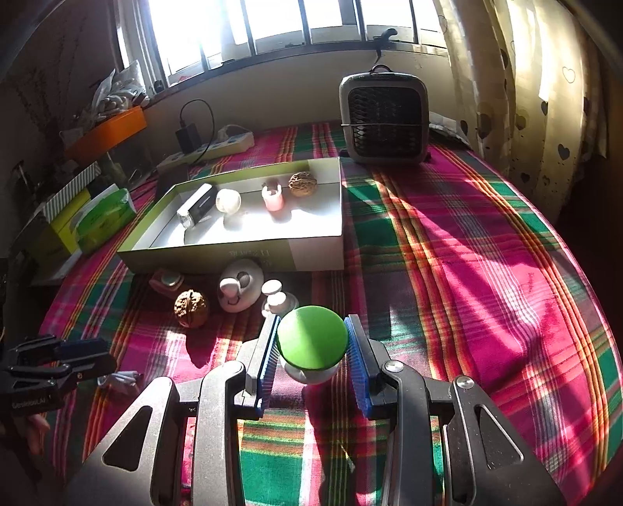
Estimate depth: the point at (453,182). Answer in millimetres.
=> about 263 millimetres
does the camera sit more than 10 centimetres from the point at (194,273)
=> yes
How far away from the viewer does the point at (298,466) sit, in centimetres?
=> about 9.5 centimetres
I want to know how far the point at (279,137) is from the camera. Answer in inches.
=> about 19.5 inches
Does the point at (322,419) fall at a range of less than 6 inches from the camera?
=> yes
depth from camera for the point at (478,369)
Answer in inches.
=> about 4.4 inches
